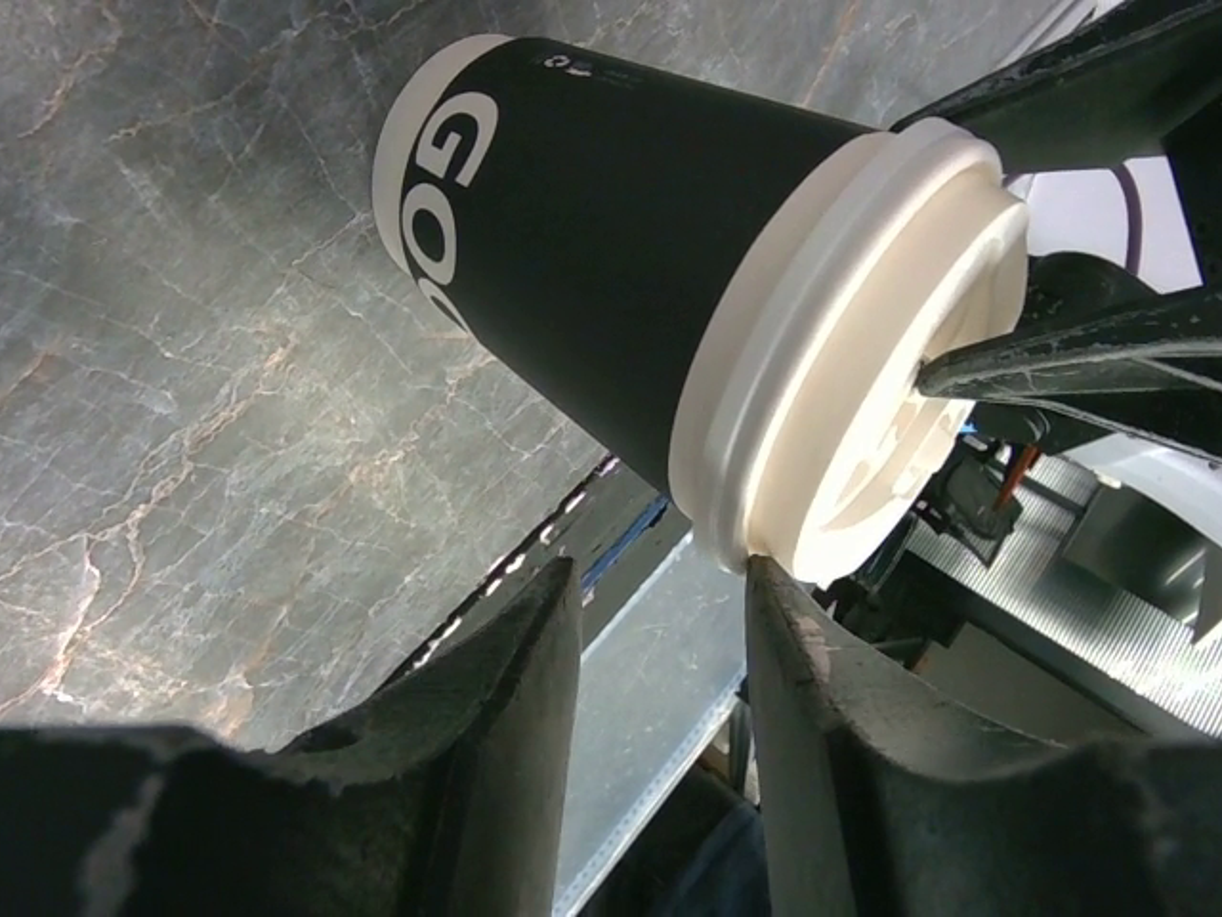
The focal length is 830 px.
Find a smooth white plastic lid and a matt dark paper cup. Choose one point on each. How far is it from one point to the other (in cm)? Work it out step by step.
Smooth white plastic lid: pixel (879, 281), depth ~ 12.1 cm
Matt dark paper cup: pixel (709, 253), depth ~ 12.7 cm
Gap in the image plane ~ 2.5 cm
Depth gap = 12.7 - 12.1 = 0.6 cm
Straight-line distance = sqrt(gap in the image plane**2 + depth gap**2) = sqrt(2.5**2 + 0.6**2) = 2.6 cm
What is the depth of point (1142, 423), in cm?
16.9
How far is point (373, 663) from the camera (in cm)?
27.4
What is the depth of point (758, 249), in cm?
12.3
